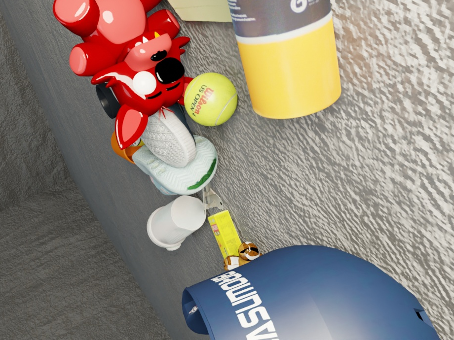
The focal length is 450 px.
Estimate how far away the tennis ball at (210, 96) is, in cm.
55.6
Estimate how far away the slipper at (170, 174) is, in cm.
76.0
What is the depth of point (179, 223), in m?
0.920
